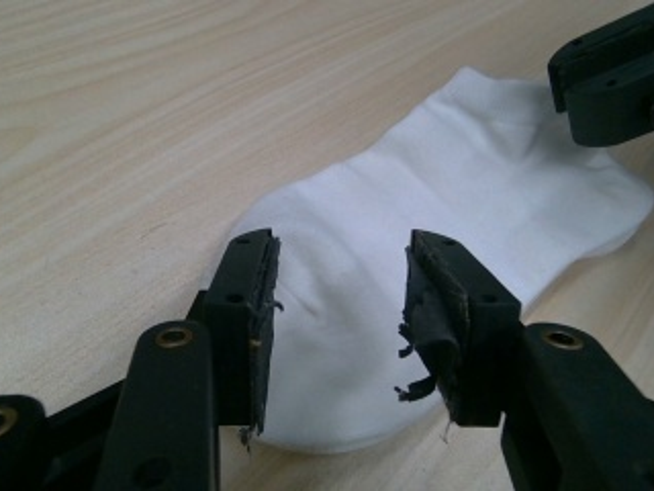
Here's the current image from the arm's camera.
- camera-to-sock at (442,193) distance: 17 centimetres
- camera-to-point at (127,311) distance: 13 centimetres
- camera-to-point at (321,383) distance: 11 centimetres
